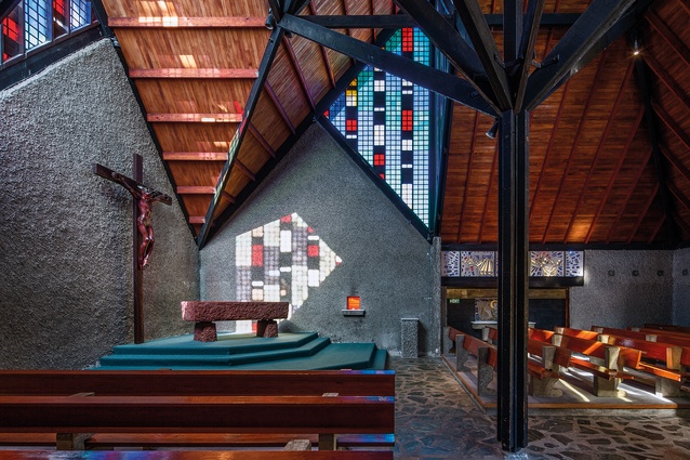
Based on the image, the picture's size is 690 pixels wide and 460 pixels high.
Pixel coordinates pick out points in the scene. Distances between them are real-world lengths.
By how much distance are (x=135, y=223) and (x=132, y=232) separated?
173 millimetres

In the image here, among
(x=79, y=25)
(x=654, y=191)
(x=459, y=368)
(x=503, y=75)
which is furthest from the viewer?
(x=654, y=191)

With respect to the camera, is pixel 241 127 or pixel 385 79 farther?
pixel 385 79

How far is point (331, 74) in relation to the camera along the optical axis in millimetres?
9266

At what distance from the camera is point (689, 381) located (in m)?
6.32

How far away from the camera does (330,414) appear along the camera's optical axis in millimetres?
2322

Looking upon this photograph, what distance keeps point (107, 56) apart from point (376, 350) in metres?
7.52

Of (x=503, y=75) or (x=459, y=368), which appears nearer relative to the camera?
(x=503, y=75)

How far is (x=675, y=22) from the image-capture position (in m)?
6.11

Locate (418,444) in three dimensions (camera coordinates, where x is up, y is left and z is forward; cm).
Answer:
(-218, -74, 428)

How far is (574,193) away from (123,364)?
367 inches

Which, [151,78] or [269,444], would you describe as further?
[151,78]

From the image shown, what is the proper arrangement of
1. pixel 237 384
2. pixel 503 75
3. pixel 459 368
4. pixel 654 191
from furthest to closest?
pixel 654 191 > pixel 459 368 > pixel 503 75 > pixel 237 384

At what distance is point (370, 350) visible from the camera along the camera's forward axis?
866cm

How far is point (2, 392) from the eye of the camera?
301cm

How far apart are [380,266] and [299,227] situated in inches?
83.5

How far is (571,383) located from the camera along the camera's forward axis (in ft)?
21.3

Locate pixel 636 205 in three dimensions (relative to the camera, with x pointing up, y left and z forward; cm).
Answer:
(56, -655, 946)

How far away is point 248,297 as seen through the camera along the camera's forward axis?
32.4 feet

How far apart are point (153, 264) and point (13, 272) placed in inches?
120

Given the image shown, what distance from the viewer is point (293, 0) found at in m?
5.91

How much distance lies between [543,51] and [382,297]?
588cm

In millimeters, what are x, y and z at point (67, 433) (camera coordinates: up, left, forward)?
(-1165, 1590, 2412)
